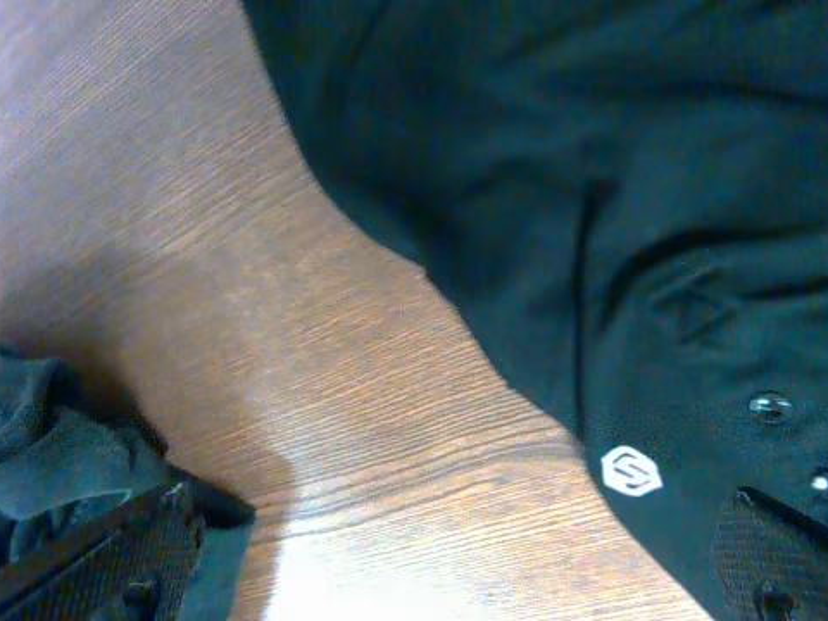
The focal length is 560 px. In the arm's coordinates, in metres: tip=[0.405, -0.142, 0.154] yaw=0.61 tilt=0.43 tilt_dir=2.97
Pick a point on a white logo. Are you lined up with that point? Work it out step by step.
White logo: at (630, 473)
Where the gripper would land: (563, 355)
Error right in the picture ≈ 0.028 m
Error up in the picture ≈ -0.049 m
Picture right, in the arm's axes = (cos(yaw), sin(yaw)) = (cos(0.61), sin(0.61)) = (0.820, 0.573)
Picture up, in the arm's axes = (-sin(yaw), cos(yaw)) = (-0.573, 0.820)
Move = error right × picture right + error up × picture up = 0.028 × (0.820, 0.573) + (-0.049) × (-0.573, 0.820) = (0.051, -0.024) m
Target = tip + move = (0.405, -0.142) + (0.051, -0.024) = (0.456, -0.166) m
Length of the move = √(0.051² + (-0.024)²) = 0.056 m
Lined up (within 0.02 m)? 0.056 ≥ 0.02, so no
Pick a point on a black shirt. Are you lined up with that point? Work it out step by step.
Black shirt: at (689, 183)
Where the gripper would land: (563, 355)
Error right in the picture ≈ 0.043 m
Error up in the picture ≈ 0.066 m
Picture right, in the arm's axes = (cos(yaw), sin(yaw)) = (cos(0.61), sin(0.61)) = (0.820, 0.573)
Picture up, in the arm's axes = (-sin(yaw), cos(yaw)) = (-0.573, 0.820)
Move = error right × picture right + error up × picture up = 0.043 × (0.820, 0.573) + 0.066 × (-0.573, 0.820) = (-0.003, 0.079) m
Target = tip + move = (0.405, -0.142) + (-0.003, 0.079) = (0.402, -0.063) m
Length of the move = √((-0.003)² + 0.079²) = 0.079 m
Lined up (within 0.02 m)? 0.079 ≥ 0.02, so no
